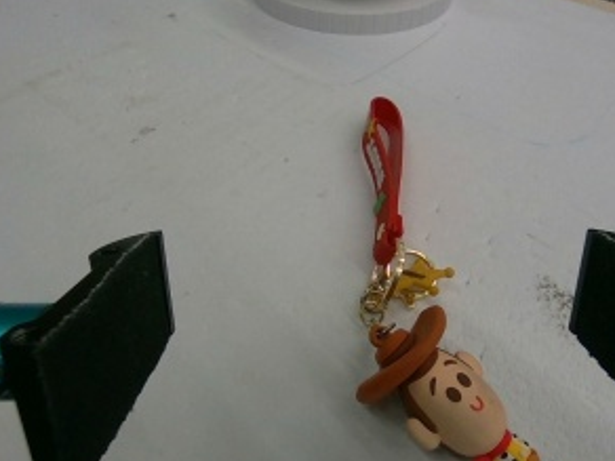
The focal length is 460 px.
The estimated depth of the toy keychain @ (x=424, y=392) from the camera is 14.0 cm.
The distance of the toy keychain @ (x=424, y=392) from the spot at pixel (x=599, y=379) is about 7.1 cm.
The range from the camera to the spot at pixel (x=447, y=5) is 35.5 cm.
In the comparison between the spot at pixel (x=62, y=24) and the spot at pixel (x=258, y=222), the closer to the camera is the spot at pixel (x=258, y=222).
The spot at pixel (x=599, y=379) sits 15.9 cm from the camera.
